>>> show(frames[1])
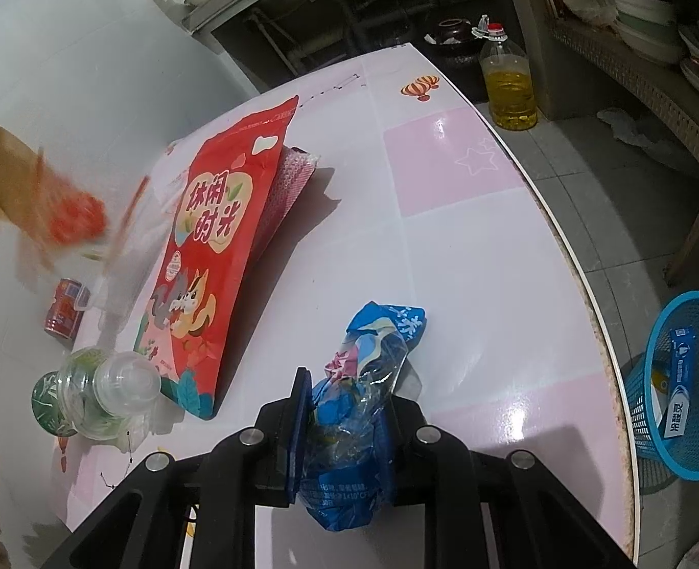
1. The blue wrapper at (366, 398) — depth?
Roughly 3.6 inches
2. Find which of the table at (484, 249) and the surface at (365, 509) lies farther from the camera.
The table at (484, 249)
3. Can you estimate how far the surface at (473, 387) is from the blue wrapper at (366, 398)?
Roughly 1.8 inches
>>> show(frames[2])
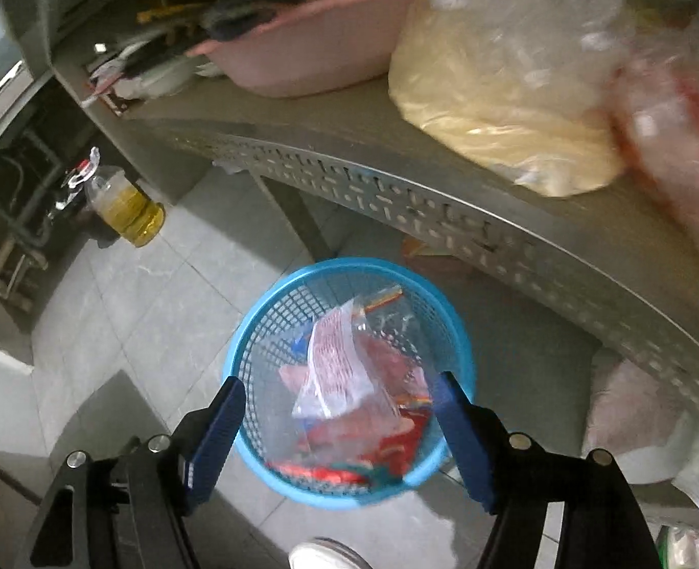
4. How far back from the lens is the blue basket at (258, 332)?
Roughly 13.2 inches
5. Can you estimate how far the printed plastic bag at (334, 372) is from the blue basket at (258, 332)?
Roughly 4.7 inches
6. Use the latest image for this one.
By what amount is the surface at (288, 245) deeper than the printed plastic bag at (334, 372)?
Roughly 15.7 inches
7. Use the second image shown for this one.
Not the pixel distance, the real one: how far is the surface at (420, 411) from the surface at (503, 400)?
Roughly 6.8 inches
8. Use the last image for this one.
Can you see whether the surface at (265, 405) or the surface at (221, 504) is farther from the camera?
The surface at (221, 504)
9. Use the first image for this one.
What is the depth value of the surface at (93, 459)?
Roughly 7.5 inches
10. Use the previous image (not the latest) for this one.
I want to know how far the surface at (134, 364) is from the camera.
Roughly 5.7 inches
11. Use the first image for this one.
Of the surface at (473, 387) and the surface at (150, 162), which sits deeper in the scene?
The surface at (150, 162)
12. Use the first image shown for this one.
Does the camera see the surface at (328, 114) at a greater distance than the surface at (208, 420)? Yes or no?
Yes
